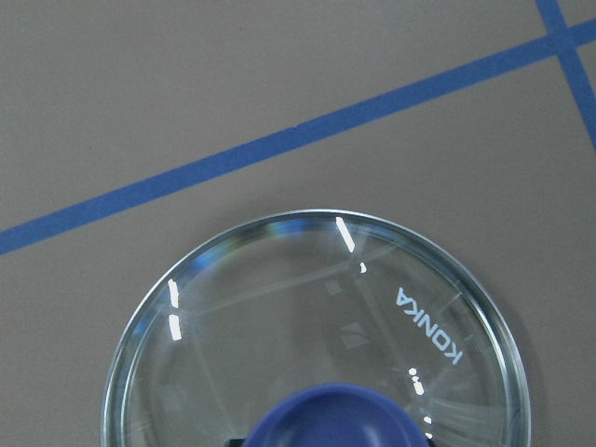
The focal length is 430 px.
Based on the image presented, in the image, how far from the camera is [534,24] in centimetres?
20.2

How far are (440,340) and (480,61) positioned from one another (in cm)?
12.9

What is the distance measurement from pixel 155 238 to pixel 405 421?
12.7cm

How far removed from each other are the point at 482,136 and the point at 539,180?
33 millimetres

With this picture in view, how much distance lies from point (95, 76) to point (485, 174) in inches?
7.24

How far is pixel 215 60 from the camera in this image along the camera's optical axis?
0.650 feet

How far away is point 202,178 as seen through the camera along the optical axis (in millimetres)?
196

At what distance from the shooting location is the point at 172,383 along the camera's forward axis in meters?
0.191

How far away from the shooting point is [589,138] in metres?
0.201

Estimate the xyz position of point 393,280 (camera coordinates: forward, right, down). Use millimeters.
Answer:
(194, 43, 25)

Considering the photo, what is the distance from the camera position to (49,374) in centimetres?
19.1

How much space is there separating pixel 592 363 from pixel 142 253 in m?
0.211

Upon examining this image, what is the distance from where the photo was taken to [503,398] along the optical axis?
0.190 m

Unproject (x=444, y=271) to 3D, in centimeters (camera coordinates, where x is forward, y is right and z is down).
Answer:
(19.3, 6.6, 2.1)

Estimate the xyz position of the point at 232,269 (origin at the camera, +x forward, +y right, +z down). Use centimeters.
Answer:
(19.4, -3.0, 2.0)

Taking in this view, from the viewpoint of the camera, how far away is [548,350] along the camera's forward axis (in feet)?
0.645

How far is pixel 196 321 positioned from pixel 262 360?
0.034 metres

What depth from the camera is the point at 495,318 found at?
7.56 inches
